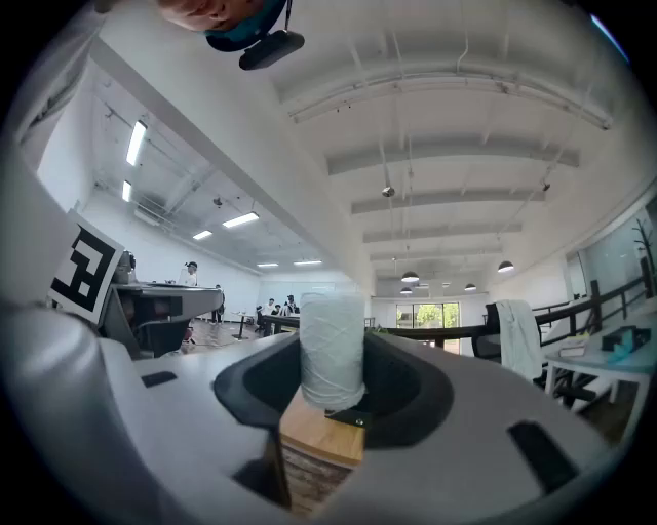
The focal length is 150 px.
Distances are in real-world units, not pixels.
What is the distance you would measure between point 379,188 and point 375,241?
6.921 feet

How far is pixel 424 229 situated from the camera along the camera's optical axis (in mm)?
4332

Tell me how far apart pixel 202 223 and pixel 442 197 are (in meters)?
7.52

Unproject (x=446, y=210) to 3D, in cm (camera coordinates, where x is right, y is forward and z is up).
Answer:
(293.2, 335.3, 124.6)

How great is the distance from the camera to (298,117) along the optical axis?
172.3 centimetres

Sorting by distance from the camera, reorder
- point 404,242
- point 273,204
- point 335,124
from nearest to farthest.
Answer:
point 273,204, point 335,124, point 404,242

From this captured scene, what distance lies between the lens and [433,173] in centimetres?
248.7

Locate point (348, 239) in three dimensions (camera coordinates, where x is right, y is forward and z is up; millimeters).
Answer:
(430, 3819, 497)

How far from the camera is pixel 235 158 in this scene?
1014 mm

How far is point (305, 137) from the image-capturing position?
6.702 feet

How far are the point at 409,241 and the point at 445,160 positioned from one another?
10.299ft

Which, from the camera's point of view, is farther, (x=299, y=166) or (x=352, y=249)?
(x=352, y=249)

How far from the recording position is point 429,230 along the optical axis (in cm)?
426.9

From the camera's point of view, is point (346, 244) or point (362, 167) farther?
point (346, 244)

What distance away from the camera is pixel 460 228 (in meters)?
3.89

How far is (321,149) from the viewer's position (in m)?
2.30

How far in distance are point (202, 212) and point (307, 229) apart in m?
4.51

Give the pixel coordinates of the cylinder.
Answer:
(333,348)
